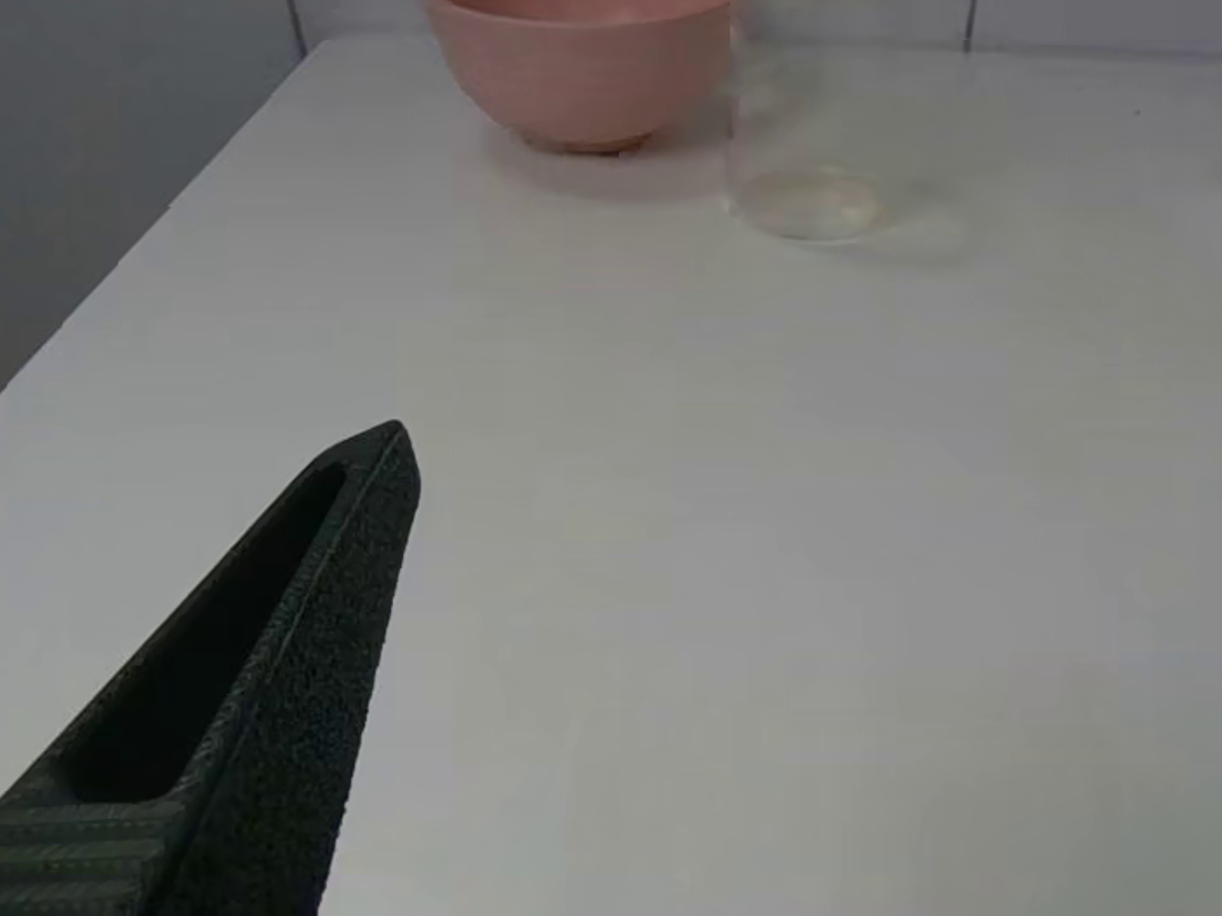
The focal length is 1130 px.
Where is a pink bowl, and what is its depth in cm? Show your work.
Location: (534, 32)
Endpoints: (442, 43), (729, 43)
Size in the image = 729 - 442 = 287 px
True size ≈ 12.8 cm
Depth = focal length * true size / size in the image = 1130 * 12.8 / 287 = 50.4 cm
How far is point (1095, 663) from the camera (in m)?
0.31
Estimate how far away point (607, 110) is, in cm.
50.8
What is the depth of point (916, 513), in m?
0.36
